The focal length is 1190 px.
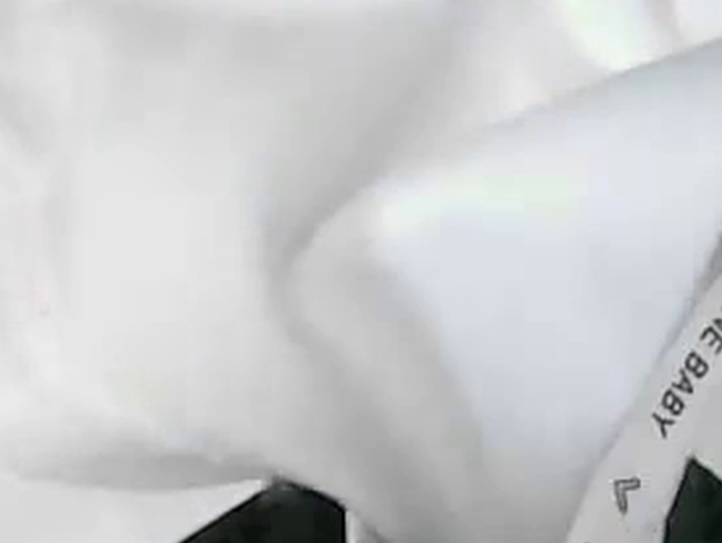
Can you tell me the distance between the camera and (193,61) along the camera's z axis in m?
0.14

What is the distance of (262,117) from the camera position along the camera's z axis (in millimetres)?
134

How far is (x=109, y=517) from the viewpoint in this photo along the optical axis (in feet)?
0.64

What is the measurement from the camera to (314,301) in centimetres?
13.0

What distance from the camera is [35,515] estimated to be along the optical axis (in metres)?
0.20

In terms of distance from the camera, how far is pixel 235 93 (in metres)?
0.13
